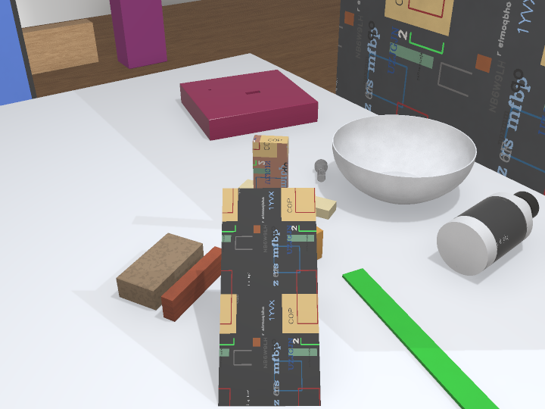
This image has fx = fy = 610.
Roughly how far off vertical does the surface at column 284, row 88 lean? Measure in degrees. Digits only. 90
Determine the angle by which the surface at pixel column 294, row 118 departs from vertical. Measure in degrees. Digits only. 0
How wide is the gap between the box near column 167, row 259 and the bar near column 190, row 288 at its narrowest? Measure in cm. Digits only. 1
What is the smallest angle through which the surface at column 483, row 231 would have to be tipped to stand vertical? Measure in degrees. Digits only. 60
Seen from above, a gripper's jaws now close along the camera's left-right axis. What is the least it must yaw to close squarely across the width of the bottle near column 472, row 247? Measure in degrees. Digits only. 48
